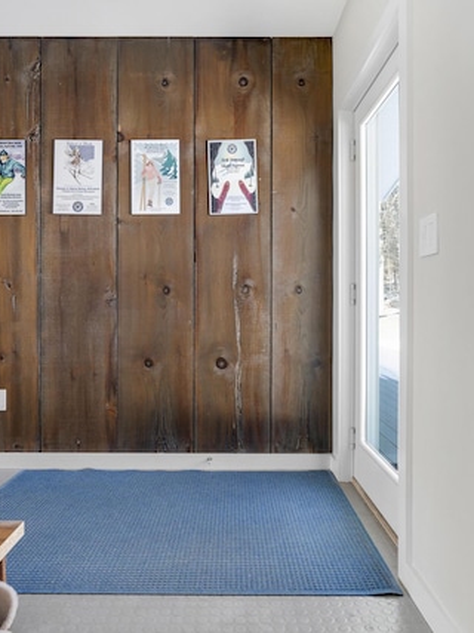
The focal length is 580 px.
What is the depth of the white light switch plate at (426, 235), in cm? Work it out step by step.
Edges: (428, 214), (428, 256)
Real size ≈ 11.2 cm
Size in pixels = 256 - 214 = 42 px
Depth = focal length * real size / size in pixels = 580 * 11.2 / 42 = 154.7 cm
